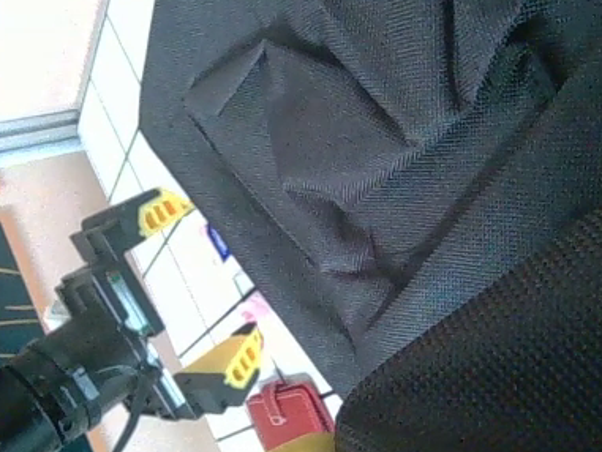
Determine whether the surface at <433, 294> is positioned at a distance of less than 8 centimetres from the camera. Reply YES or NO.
NO.
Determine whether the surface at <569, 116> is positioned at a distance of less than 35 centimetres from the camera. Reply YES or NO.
YES.
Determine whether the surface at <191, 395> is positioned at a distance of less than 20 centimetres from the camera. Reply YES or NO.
NO.
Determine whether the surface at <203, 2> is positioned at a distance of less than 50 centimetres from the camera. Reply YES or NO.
YES.
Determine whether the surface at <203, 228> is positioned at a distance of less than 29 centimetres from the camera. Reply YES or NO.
NO.
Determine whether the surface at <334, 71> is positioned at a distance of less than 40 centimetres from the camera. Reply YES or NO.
YES.
